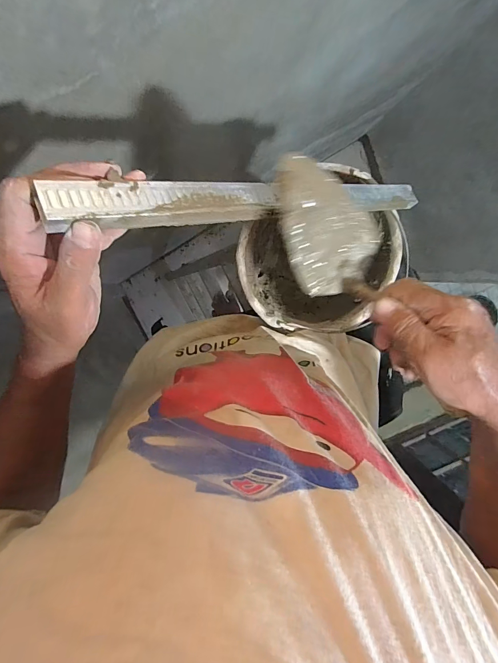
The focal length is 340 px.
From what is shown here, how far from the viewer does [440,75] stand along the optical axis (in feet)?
4.806

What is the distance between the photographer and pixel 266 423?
10.64 inches

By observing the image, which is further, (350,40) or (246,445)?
(350,40)

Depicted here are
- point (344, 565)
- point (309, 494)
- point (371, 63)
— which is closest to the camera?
point (344, 565)

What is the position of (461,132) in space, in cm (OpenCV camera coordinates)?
(96.3, -90.1, 155.6)

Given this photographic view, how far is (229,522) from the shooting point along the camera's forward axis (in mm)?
196

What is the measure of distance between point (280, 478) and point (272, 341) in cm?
23.6

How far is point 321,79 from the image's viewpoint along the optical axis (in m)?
0.874

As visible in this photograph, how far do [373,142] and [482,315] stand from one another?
2207 millimetres

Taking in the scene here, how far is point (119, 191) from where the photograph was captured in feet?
0.851

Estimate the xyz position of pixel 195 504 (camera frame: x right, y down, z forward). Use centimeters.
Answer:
(-3.2, 10.1, 20.1)

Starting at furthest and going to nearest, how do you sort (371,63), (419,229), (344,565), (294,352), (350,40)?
(419,229)
(371,63)
(350,40)
(294,352)
(344,565)

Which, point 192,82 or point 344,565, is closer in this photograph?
point 344,565

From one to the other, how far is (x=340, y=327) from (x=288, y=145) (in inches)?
35.94

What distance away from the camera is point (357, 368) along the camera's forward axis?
0.512 meters

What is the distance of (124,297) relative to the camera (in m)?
2.318

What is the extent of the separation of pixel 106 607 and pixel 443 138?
6.800ft

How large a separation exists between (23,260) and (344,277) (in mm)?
275

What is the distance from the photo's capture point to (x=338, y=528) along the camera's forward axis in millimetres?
200

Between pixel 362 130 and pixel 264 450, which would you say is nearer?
pixel 264 450

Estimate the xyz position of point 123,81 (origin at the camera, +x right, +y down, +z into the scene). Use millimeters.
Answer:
(-173, -343, 472)

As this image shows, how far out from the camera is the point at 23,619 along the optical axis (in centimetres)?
15.6

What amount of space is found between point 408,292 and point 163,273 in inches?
85.01
